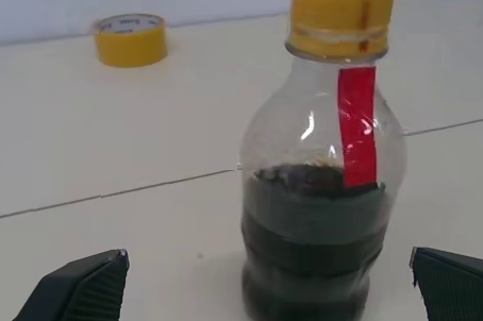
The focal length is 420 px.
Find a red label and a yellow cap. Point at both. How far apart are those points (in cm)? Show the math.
Red label: pixel (356, 82), depth: about 13.0 cm
Yellow cap: pixel (339, 16), depth: about 11.7 cm
Difference in the image plane: about 1.7 cm
Depth difference = 13.0 - 11.7 = 1.3 cm
Straight-line distance = sqrt(difference in the image plane^2 + depth difference^2) = sqrt(1.7^2 + 1.3^2) = 2.1 cm
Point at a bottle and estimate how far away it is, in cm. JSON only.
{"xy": [323, 151], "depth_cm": 14.3}
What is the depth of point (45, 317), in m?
0.066
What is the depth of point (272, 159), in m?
0.151
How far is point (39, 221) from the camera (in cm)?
29.9
